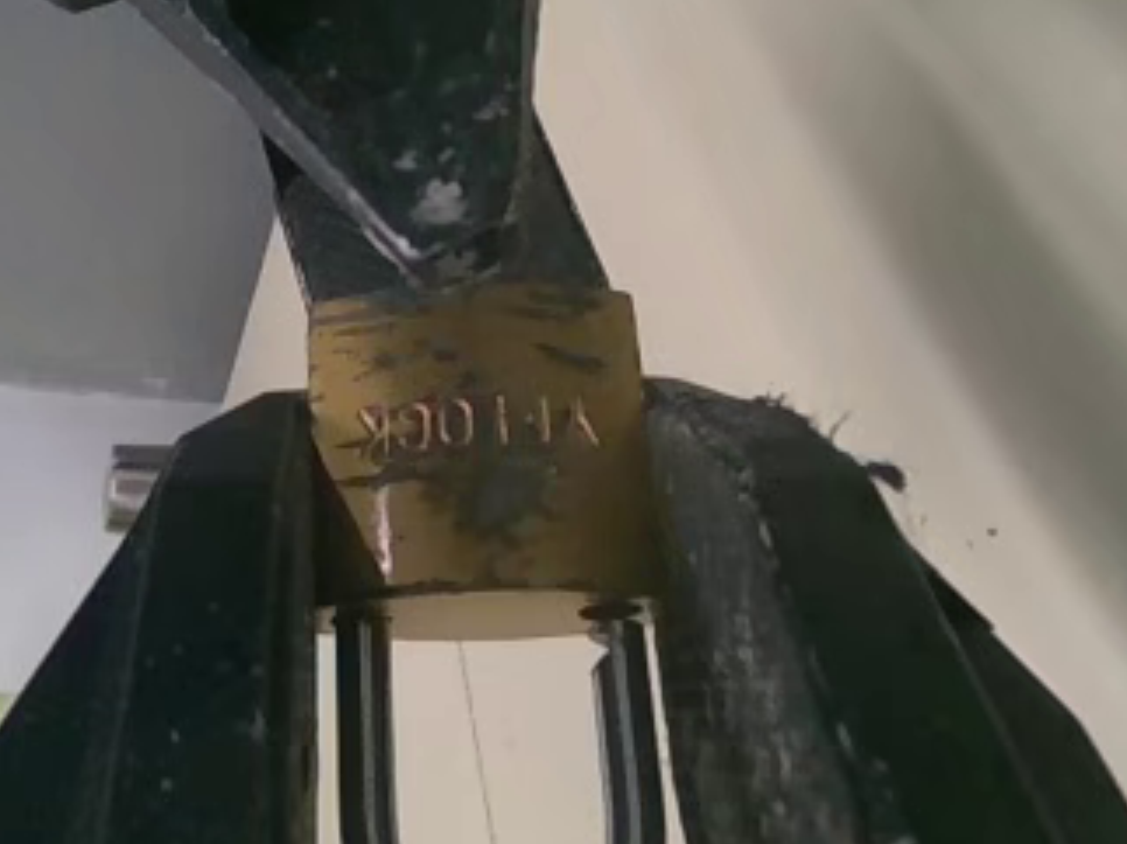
For the brass padlock, the width is 2.1 cm.
